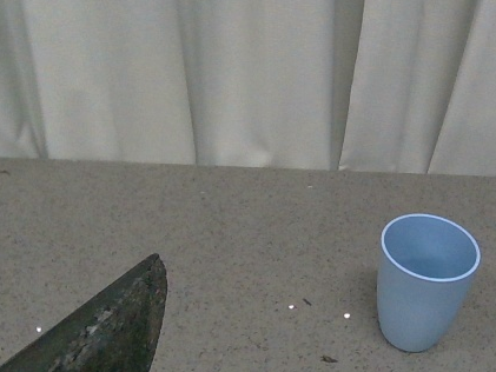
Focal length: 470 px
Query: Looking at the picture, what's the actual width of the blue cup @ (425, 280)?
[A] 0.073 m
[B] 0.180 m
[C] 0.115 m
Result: A
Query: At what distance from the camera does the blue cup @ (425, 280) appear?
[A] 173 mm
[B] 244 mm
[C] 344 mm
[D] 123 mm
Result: C
